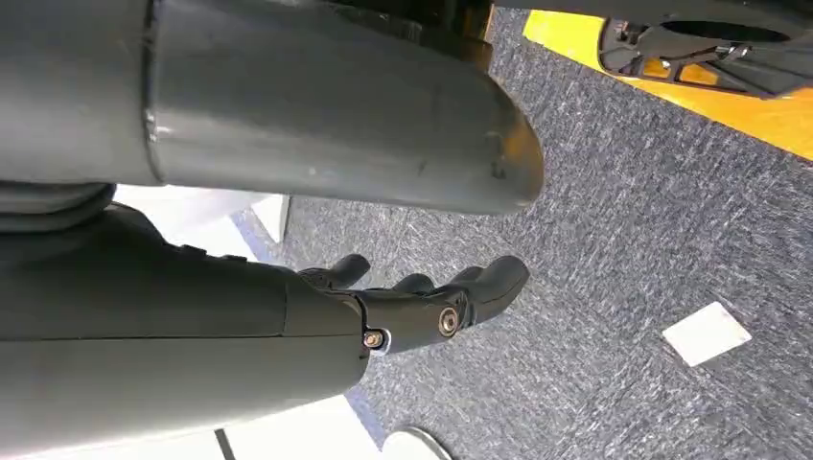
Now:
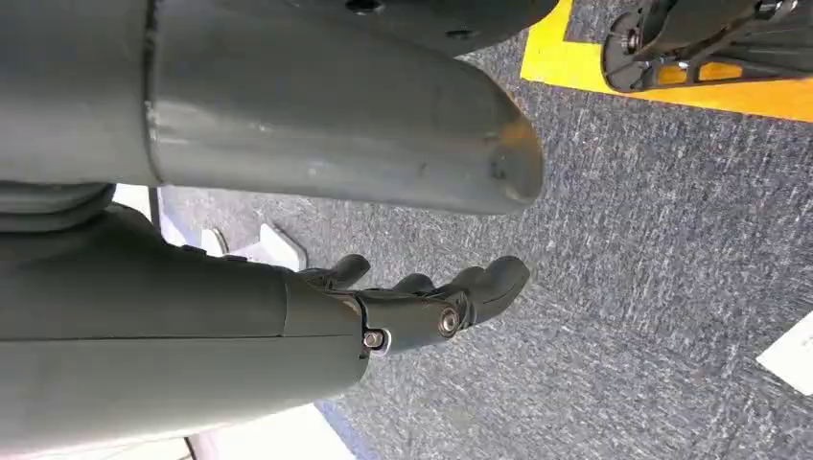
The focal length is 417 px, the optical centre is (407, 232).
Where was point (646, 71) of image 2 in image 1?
[636, 59]
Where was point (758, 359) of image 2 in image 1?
[663, 333]
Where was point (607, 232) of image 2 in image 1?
[569, 202]
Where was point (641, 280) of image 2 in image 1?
[589, 250]
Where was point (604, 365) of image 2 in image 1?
[543, 317]
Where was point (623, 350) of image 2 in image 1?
[560, 306]
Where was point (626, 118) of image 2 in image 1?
[610, 99]
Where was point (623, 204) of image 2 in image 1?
[589, 180]
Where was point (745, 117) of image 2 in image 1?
[710, 122]
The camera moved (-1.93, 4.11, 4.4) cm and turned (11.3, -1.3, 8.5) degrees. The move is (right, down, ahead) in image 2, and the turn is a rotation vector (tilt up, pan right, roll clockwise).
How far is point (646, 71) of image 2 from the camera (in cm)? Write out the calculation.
Match in image 1: (636, 59)
Lens distortion: small
Without the rotation = (636, 59) rotated by (-11.3, 1.3, -8.5) degrees = (612, 117)
Shift in y = 117 - 71 = 46 px
Pixels from centre = 117 - 232 = -115 px
Depth = (focal length × move down - pixels from centre × move ahead) / shift = (417 × 4.11 - (-115) × 4.4) / 46 = (1713.87 - (-506)) / 46 = 2219.87 / 46 = 48.3 cm
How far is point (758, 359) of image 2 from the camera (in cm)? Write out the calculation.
Match in image 1: (663, 333)
Lens distortion: small
Without the rotation = (663, 333) rotated by (-11.3, 1.3, -8.5) degrees = (712, 383)
Shift in x = 712 - 758 = -46 px
Pixels from centre = 712 - 407 = 305 px
Depth = (focal length × move right - pixels from centre × move ahead) / shift = (417 × (-1.93) - 305 × 4.4) / (-46) = (-804.81 - 1342) / (-46) = -2146.81 / (-46) = 46.7 cm
